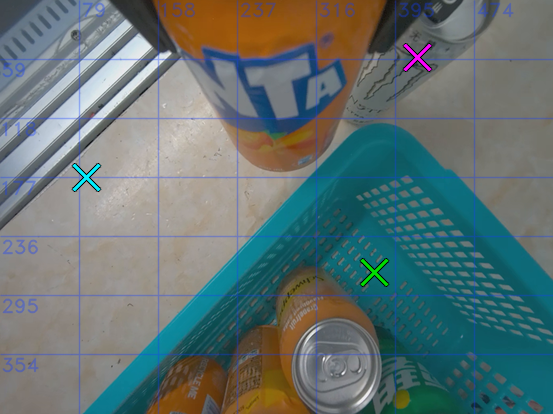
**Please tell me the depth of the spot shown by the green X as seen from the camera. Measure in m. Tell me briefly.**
Maybe 0.276m.

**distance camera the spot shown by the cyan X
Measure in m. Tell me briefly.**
0.275m.

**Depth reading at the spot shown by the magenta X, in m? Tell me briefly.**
I'd estimate 0.157m.

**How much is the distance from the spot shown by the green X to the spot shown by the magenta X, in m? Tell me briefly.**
roughly 0.189m

